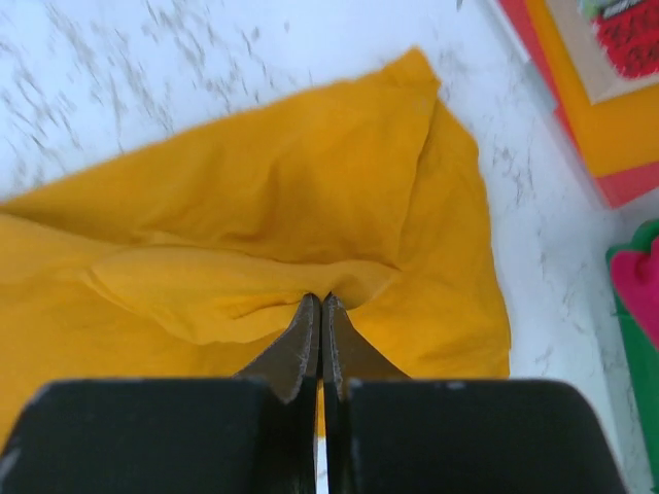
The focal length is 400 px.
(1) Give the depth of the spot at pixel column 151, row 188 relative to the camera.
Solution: About 29.8 cm from the camera.
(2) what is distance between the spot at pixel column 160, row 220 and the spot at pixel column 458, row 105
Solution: Approximately 24.8 cm.
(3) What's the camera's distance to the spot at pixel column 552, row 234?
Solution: Approximately 30.9 cm.
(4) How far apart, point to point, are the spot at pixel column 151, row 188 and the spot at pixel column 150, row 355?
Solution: Estimated: 12.6 cm.
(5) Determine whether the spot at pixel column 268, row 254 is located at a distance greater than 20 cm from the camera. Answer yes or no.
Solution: yes
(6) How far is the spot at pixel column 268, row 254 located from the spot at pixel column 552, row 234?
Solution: Estimated: 21.9 cm.
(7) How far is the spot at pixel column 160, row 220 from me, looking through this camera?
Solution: Close to 29.5 cm.
